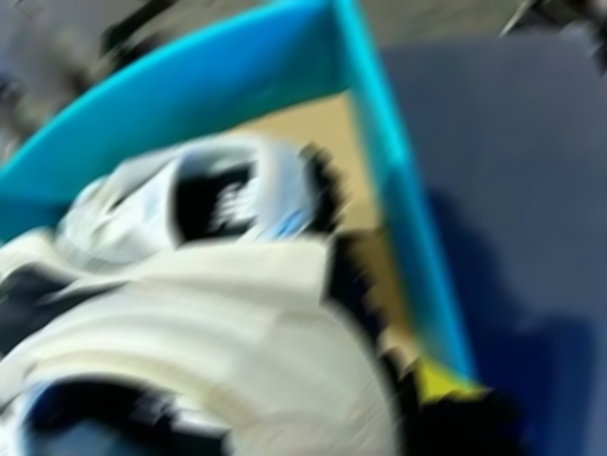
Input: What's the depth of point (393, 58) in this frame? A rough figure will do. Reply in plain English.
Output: Point (393, 58) sits about 12 inches away.
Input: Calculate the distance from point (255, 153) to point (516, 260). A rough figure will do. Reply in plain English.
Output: The distance is about 10 inches.
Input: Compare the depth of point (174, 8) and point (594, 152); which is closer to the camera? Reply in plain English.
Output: Point (594, 152) is in front.
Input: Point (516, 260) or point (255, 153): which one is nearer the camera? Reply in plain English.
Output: Looks like point (255, 153).
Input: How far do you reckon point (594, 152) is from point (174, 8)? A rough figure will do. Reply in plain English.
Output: Just about 67 inches.
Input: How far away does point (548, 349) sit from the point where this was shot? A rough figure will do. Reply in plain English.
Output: Point (548, 349) sits about 10 inches away.
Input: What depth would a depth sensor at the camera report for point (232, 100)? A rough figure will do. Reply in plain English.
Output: Roughly 10 inches from the viewpoint.
